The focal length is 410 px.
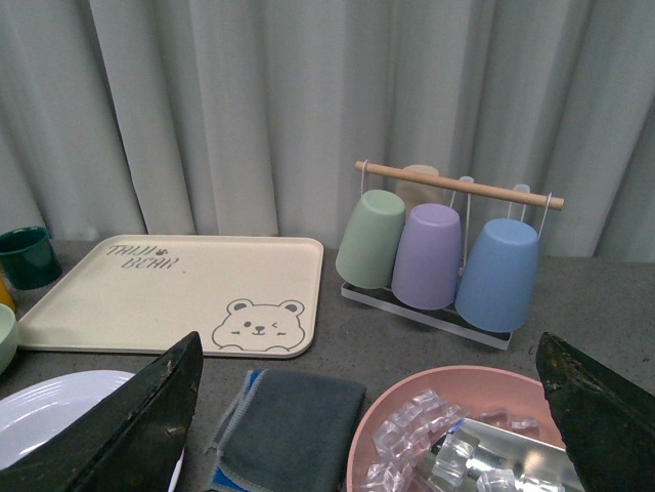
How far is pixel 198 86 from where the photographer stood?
22.96 inches

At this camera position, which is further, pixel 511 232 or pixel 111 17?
pixel 111 17

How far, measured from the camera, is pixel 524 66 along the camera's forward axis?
55.4 centimetres

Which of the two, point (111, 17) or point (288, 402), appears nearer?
point (288, 402)

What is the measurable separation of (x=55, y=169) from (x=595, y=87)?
0.834 metres

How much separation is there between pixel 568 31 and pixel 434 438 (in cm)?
52.4

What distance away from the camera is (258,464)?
1.147ft

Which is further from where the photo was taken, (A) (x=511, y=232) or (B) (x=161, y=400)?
(A) (x=511, y=232)

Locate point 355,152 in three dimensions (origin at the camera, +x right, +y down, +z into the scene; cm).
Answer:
(4.1, -14.6, 60.5)

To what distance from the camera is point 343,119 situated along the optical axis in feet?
1.883

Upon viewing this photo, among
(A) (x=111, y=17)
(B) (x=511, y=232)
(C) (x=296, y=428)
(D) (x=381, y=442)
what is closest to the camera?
(D) (x=381, y=442)

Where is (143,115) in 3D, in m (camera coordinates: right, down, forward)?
(-0.261, -0.192, 0.574)

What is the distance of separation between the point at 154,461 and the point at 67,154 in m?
0.688

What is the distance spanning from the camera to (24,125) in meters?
0.629

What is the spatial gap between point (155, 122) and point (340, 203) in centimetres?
29.7

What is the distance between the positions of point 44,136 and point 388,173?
0.535 meters

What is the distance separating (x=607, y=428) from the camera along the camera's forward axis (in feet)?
0.257

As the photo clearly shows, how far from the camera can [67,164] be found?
25.25 inches

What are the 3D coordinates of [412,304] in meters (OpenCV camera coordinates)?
(0.098, 0.062, 0.473)

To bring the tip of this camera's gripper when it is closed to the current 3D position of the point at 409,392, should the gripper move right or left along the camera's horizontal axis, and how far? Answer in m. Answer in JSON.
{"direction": "right", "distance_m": 0.058}

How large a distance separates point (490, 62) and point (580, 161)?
0.207 metres

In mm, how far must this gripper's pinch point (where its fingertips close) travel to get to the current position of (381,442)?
240

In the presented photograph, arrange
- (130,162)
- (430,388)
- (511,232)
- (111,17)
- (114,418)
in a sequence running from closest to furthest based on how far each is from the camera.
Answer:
(114,418) → (430,388) → (511,232) → (111,17) → (130,162)

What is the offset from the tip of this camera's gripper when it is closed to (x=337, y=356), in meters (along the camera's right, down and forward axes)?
(0.003, 0.101, 0.381)

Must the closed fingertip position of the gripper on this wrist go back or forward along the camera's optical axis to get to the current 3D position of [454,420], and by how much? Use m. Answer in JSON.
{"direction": "forward", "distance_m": 0.216}

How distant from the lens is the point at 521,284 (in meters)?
0.410

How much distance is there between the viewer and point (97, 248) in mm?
683
